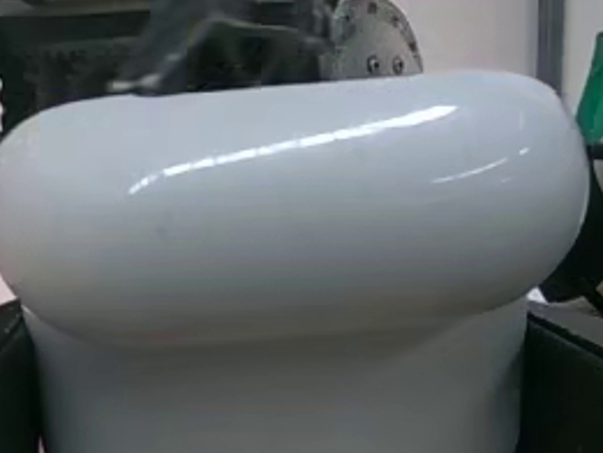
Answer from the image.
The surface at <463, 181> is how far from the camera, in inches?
3.0

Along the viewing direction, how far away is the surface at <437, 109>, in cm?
8.0

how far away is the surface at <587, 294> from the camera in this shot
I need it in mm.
374

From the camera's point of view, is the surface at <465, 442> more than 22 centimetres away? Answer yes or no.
No

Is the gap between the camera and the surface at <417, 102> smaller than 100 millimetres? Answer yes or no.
Yes

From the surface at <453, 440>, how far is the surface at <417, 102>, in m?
0.034

